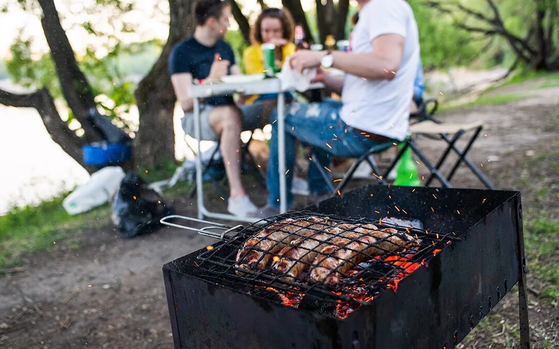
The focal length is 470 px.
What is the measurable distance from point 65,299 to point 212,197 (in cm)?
236

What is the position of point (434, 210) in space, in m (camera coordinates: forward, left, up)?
(2.13, -0.70, -0.17)

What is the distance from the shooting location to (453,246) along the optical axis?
1.42 meters

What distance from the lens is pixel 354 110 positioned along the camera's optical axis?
355cm

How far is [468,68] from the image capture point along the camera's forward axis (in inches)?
1182

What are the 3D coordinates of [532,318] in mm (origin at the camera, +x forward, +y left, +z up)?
(2505, -1351, -768)

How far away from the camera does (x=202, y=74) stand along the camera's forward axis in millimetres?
5018

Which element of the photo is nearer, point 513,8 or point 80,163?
point 80,163

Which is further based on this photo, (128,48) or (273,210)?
(128,48)

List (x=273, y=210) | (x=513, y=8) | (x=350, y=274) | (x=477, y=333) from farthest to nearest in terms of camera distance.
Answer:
1. (x=513, y=8)
2. (x=273, y=210)
3. (x=477, y=333)
4. (x=350, y=274)

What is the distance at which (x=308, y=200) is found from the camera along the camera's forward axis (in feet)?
16.2

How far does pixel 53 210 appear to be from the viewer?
588cm

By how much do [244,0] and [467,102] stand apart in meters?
8.09

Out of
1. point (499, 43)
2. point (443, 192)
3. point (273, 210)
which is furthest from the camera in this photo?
point (499, 43)

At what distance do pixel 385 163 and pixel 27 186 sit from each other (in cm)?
490

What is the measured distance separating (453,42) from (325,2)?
46.5 feet

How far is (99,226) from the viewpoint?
191 inches

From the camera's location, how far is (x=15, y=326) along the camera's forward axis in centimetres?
297

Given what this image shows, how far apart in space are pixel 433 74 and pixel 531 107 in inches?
717

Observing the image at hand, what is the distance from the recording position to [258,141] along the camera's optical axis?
223 inches

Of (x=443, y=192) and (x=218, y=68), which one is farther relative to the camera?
(x=218, y=68)

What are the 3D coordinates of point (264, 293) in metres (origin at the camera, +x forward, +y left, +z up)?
(1.36, 0.04, -0.35)

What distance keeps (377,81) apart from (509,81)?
19804mm
